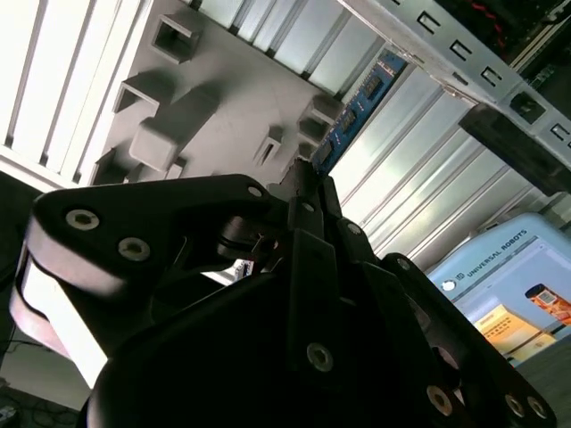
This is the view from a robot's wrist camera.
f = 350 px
The range from the camera to the point at (429, 373) is 0.07 m.
The range from the camera to the point at (568, 321) is 0.45 m.
The range from the camera to the point at (45, 378) is 1.81 m.
The range from the camera to the point at (451, 26) is 0.17 m.
The range from the camera to the point at (73, 389) is 1.86 m.
